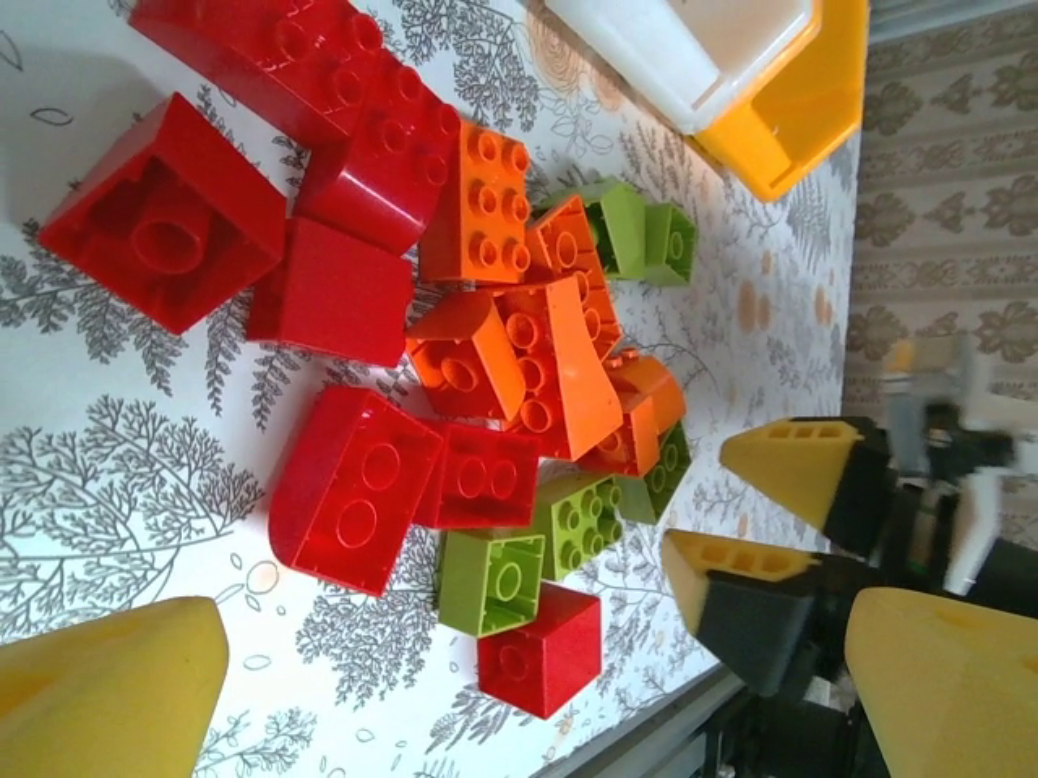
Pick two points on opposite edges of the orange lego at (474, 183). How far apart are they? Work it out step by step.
Real span ~ 4.7 cm
Edge pixels: (474, 125), (474, 279)
Apparent span = 279 - 125 = 154 px
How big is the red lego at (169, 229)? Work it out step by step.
Real span ~ 4.0 cm
Edge pixels: (111, 290), (242, 155)
Apparent span = sqrt((242 - 111)**2 + (290 - 155)**2) = 188 px
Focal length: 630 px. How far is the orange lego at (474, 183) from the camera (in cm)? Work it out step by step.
Distance = focal length * real span / apparent span = 630 * 4.7 / 154 = 19.2 cm
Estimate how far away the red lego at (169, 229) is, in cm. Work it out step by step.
Distance = focal length * real span / apparent span = 630 * 4.0 / 188 = 13.4 cm
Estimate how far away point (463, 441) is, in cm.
19.5
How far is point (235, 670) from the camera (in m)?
0.162
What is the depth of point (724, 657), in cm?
24.4
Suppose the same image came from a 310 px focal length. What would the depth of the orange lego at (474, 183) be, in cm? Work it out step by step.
Distance = focal length * real span / apparent span = 310 * 4.7 / 154 = 9.5 cm
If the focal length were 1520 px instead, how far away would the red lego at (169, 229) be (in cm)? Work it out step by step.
Distance = focal length * real span / apparent span = 1520 * 4.0 / 188 = 32.3 cm
